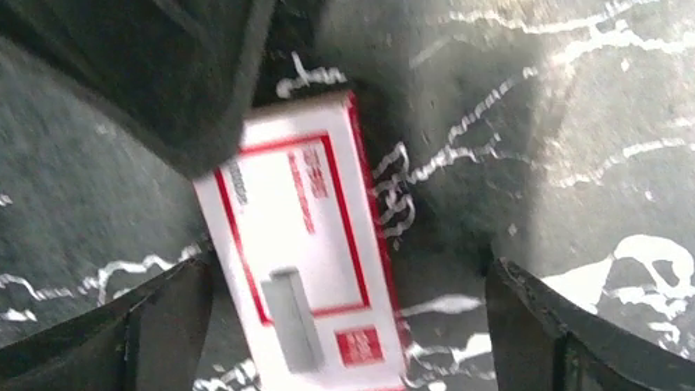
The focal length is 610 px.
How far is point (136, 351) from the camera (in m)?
0.10
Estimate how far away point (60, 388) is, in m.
0.08
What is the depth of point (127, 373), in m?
0.10
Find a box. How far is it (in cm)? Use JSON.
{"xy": [286, 205], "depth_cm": 13.5}
